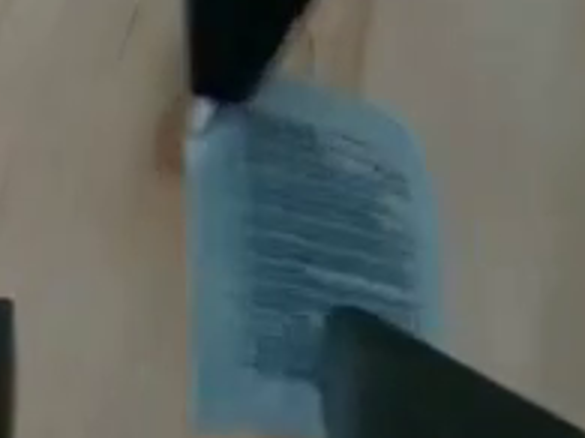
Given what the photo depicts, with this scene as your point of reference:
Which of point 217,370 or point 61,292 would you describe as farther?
point 61,292

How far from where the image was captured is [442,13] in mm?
214

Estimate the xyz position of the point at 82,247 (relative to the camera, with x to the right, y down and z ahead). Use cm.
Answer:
(-4.0, 0.5, 18.2)

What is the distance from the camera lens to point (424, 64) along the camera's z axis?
20.8 centimetres

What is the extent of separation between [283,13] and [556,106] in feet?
0.290

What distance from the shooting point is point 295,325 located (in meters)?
0.142

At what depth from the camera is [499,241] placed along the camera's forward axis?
0.194 metres

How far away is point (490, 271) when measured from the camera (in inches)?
7.52

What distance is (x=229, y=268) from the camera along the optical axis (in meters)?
0.139

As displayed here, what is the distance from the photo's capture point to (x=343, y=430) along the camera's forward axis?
0.329ft

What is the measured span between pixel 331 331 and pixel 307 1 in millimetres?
53

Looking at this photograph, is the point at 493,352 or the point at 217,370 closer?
the point at 217,370

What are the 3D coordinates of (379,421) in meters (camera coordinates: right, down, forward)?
(0.007, 0.018, 0.092)

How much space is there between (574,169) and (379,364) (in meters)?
0.121

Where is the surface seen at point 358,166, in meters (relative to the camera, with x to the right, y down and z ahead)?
(0.010, -0.009, 0.162)

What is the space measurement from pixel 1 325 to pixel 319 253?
0.209ft

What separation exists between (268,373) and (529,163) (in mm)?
87

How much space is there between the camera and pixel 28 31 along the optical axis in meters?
0.200

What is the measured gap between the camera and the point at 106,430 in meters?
0.169

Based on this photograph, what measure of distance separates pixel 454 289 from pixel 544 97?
0.047 m
